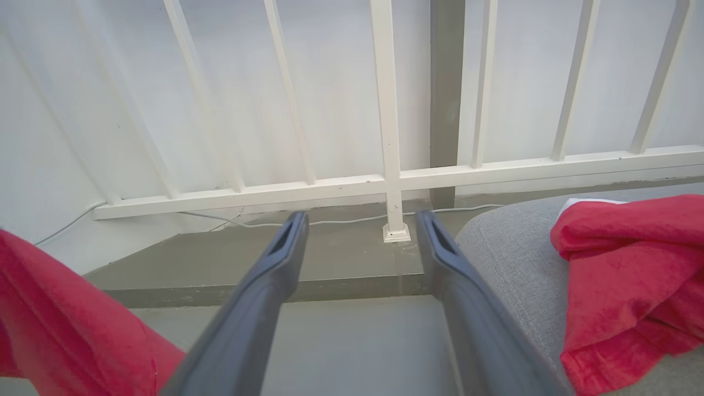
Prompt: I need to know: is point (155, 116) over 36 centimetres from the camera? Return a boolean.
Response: True

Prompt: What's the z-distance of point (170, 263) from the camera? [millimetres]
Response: It's roughly 804 millimetres from the lens.

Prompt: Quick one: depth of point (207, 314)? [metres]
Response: 0.705 metres.

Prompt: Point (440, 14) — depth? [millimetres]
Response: Roughly 660 millimetres.

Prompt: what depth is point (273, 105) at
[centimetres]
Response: Looks like 85.4 centimetres.

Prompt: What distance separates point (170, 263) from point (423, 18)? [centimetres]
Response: 101.6 centimetres or so.

